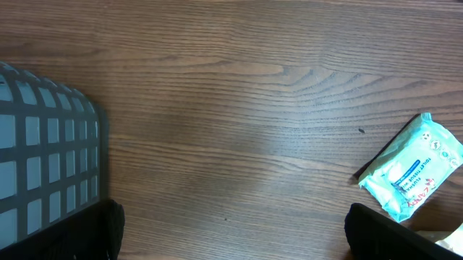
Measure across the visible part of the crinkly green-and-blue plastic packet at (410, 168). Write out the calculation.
Physical size ~ 12.1 cm
Edge pixels: (379, 201), (448, 130)
Size in the image = sqrt((448 - 379)**2 + (201 - 130)**2) = 99 px
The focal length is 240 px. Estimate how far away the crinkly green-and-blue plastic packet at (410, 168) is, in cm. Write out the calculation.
Depth = focal length * physical size / size in the image = 240 * 12.1 / 99 = 29.3 cm
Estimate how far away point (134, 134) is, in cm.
33.7
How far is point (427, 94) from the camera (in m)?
0.306
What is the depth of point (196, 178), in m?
0.331
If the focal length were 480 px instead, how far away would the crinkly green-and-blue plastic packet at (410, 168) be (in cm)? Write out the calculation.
Depth = focal length * physical size / size in the image = 480 * 12.1 / 99 = 58.7 cm
